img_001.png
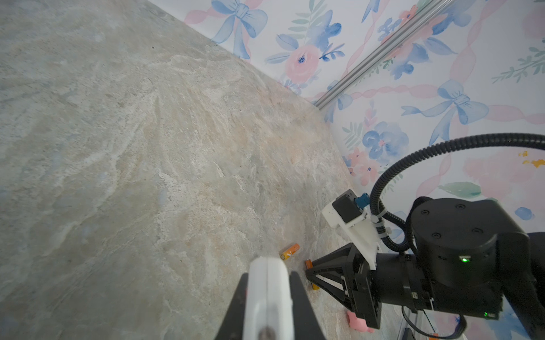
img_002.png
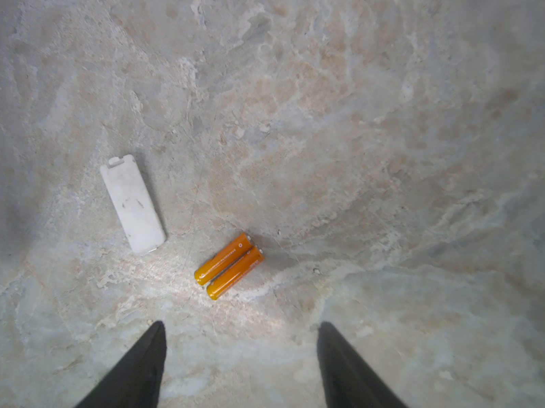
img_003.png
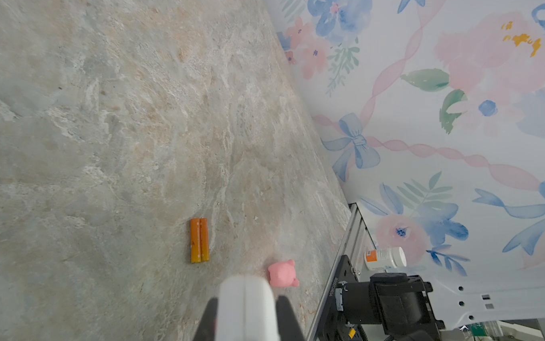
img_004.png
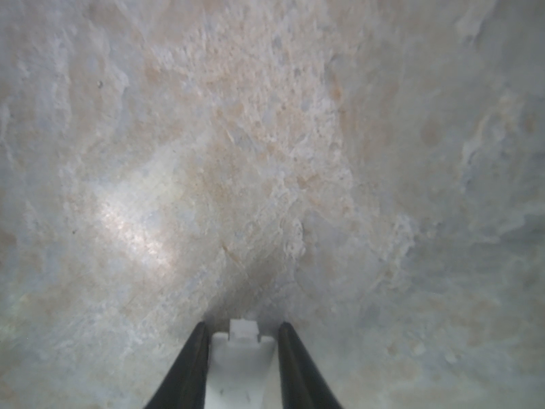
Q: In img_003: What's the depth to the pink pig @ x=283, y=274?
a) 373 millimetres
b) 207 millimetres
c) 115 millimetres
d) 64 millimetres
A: a)
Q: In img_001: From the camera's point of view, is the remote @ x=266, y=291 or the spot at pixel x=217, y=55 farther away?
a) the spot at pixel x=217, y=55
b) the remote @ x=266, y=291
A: a)
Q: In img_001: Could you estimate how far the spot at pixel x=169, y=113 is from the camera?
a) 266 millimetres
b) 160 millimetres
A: a)
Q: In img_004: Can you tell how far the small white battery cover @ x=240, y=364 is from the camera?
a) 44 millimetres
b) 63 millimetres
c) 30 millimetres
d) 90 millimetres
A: d)
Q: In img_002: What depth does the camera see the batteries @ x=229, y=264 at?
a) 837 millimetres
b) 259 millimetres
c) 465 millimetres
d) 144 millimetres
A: d)
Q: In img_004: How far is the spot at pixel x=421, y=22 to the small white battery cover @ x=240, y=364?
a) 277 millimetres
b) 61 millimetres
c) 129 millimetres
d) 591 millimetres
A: c)
